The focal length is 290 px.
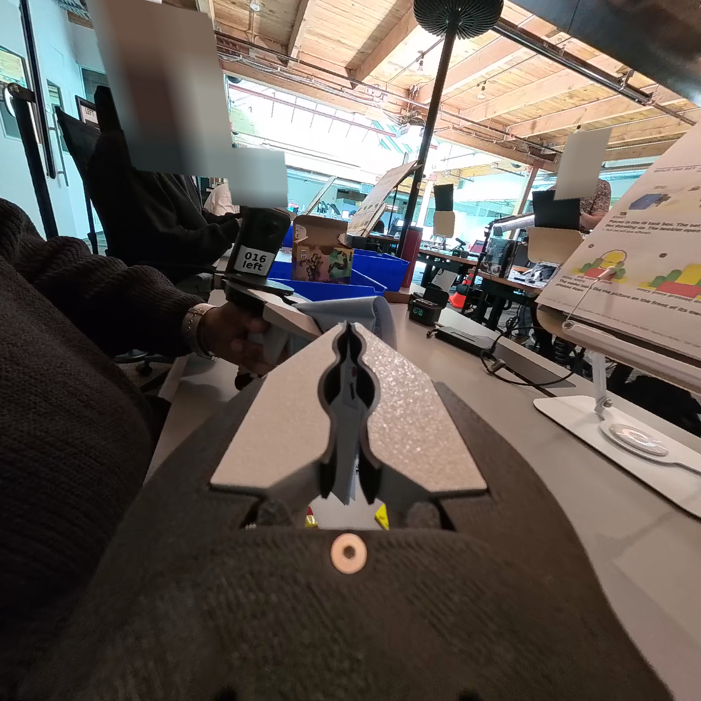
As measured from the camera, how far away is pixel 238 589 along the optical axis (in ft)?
0.15

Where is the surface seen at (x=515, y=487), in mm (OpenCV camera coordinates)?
(36, 30, 64)

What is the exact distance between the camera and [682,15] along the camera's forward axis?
2.28 m

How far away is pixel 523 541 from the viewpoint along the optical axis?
0.06 meters

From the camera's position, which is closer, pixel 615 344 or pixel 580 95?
pixel 615 344

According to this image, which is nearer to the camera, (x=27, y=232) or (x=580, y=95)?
(x=27, y=232)

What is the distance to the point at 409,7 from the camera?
3.66 meters

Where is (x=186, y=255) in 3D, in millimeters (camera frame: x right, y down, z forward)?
(-546, -316, 978)

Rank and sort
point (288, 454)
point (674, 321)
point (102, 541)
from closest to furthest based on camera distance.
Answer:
point (288, 454) → point (102, 541) → point (674, 321)

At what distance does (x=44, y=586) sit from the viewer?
0.480 ft

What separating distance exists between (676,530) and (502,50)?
18.797 ft

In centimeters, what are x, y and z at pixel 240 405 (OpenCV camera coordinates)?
(-3.2, 1.6, 8.6)

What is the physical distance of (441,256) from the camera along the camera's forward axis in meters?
2.74

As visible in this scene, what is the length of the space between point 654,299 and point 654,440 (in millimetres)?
204

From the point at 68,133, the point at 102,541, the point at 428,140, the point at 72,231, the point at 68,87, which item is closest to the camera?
the point at 102,541

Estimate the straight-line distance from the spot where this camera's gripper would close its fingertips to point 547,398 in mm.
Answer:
489

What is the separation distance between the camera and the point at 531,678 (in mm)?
38

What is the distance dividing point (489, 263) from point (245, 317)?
7.999 feet

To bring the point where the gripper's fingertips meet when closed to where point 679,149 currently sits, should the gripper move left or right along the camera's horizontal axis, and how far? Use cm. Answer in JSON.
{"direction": "right", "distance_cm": 45.6}

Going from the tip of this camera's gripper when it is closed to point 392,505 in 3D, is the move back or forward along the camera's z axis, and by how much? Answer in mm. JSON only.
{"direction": "back", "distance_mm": 78}

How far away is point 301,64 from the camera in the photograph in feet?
15.42

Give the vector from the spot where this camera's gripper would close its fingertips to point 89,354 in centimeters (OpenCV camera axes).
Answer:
(-22.5, 1.8, 10.1)

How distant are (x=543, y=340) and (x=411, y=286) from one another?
5.774ft

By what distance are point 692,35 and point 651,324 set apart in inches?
159.03

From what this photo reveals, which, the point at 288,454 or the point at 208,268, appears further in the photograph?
the point at 208,268

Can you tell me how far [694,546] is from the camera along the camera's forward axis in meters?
0.27

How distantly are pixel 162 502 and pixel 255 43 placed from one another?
7.12 meters
